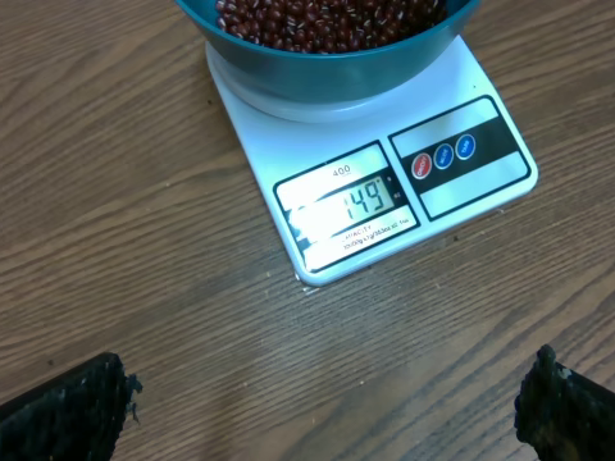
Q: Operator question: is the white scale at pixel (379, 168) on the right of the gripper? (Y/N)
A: Y
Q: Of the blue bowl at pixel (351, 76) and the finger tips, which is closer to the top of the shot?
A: the blue bowl at pixel (351, 76)
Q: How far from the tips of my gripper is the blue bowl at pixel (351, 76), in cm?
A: 13.2 cm
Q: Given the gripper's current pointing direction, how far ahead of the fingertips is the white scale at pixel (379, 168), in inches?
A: 6.3 in
